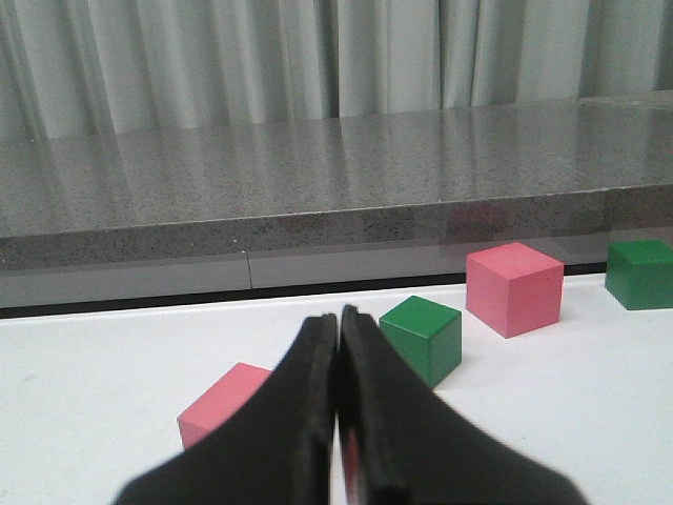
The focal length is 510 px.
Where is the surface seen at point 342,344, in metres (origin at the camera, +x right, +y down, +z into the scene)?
(0.001, 0.025, 0.112)

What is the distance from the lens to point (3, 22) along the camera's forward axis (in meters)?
1.045

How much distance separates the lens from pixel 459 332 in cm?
41.1

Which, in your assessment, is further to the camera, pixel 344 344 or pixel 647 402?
pixel 647 402

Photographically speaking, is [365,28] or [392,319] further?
[365,28]

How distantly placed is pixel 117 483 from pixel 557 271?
1.231 ft

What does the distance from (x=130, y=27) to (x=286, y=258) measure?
2.499 feet

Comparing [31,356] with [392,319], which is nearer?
[392,319]

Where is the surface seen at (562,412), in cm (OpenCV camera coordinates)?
(15.9, 13.0, 36.7)

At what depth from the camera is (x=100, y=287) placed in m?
0.550

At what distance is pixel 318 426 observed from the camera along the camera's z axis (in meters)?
0.075

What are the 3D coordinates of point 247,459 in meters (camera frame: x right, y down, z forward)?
(-0.011, 0.029, 0.065)

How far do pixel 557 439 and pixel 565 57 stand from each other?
3.116 ft

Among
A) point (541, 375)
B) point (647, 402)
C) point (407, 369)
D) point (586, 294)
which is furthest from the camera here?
point (586, 294)

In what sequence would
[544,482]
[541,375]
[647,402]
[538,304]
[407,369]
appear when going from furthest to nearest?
[538,304] > [541,375] > [647,402] > [407,369] > [544,482]

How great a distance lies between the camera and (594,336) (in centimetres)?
45.1

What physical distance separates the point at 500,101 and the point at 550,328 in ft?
2.538

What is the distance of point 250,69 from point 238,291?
643 millimetres

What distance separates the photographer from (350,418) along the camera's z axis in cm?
9.5

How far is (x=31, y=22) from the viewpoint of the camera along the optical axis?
1017 millimetres

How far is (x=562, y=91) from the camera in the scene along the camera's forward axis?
3.635 ft

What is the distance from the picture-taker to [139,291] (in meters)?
0.554

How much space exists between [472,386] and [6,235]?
0.475 m
